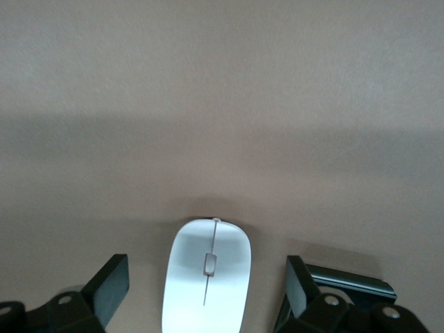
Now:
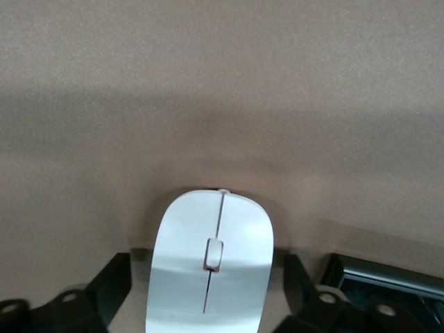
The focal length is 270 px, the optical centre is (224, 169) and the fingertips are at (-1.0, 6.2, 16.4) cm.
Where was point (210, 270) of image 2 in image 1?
[207, 275]
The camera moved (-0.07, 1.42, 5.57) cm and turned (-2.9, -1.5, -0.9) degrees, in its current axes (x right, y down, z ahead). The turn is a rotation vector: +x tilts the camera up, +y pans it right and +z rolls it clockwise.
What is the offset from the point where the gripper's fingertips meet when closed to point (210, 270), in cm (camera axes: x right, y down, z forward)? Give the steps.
Same point in image 1: (207, 275)
Lens distortion: small, but the point shifts too little to triangulate reliably
Depth ≈ 12.1 cm
Right of the camera = (x - centre x) × depth / focal length = (210 - 224) × 12.1 / 270 = -0.6 cm
Down from the camera = (y - centre y) × depth / focal length = (270 - 169) × 12.1 / 270 = 4.5 cm
Offset = (right, down, depth) - fingertips = (-0.6, 4.5, 12.1) - (-1.0, 6.2, 16.4) = (0.4, -1.7, -4.3) cm
Would the fingertips close on that exact spot? no
